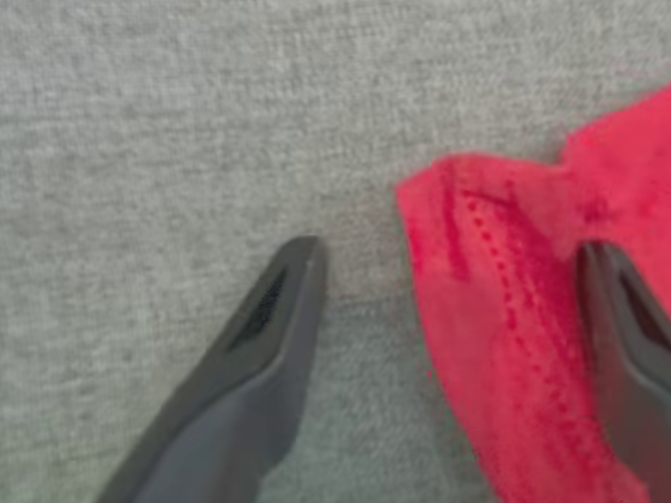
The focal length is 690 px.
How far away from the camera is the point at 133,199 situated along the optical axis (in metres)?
0.094

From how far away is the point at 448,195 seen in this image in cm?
9.6

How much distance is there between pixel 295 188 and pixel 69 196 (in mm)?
29

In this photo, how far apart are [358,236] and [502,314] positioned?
2.3 centimetres

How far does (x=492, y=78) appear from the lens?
0.100 meters

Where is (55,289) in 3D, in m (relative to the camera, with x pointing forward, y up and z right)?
(0.093, -0.005, -0.035)

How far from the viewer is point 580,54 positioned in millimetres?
102

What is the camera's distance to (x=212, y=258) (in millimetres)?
95

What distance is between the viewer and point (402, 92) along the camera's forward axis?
0.099 meters

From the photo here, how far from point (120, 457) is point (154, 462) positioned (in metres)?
0.022

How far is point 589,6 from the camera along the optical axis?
103 mm

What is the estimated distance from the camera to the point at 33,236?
9.3cm

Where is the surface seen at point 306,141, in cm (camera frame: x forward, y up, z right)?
(9.7, 1.6, -0.4)

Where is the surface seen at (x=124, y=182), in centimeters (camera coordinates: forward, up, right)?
(9.5, 0.9, -2.7)

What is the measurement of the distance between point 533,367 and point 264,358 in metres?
0.038

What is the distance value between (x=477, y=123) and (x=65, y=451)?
7.0cm

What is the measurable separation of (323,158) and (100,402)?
4.3 centimetres

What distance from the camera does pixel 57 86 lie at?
95mm
